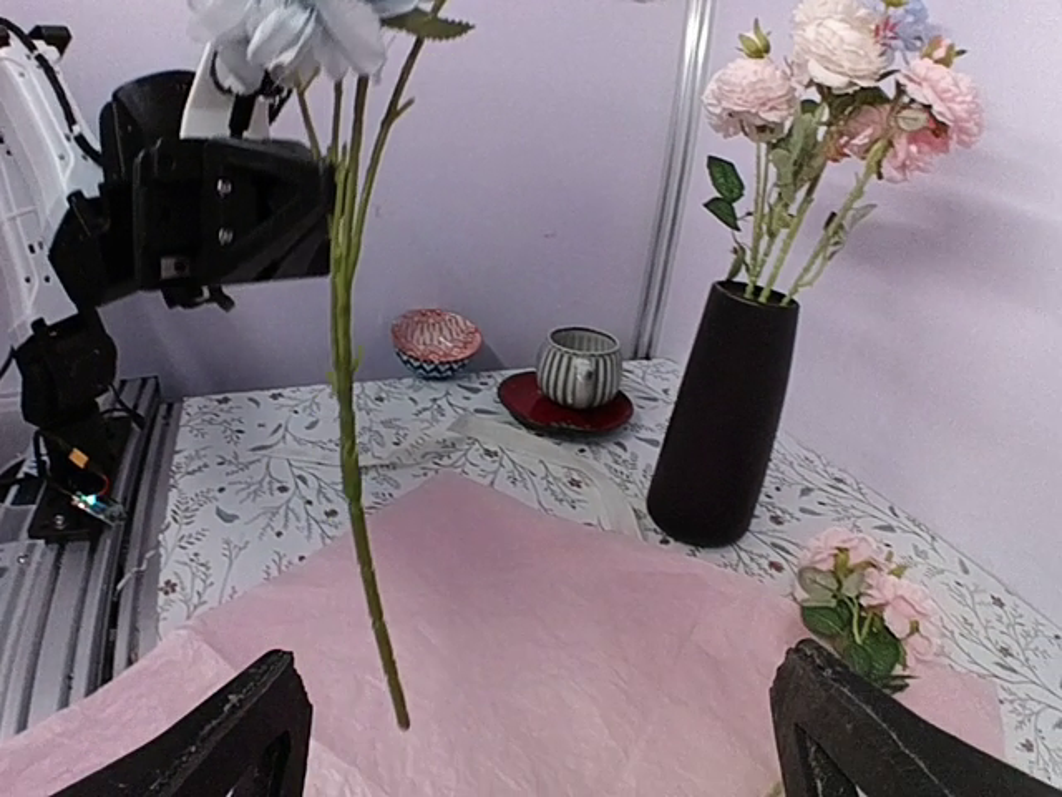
**Judging by the image, how wide do you think the small bowl is? A rough figure will do.**
0.11 meters

**0.2 meters wide hole, the mug pass or not**
yes

**Distance of the pink wrapping paper from the lens? A rough figure will do.**
0.33 meters

**Determine whether the black vase or the small bowl is closer to the camera.**
the black vase

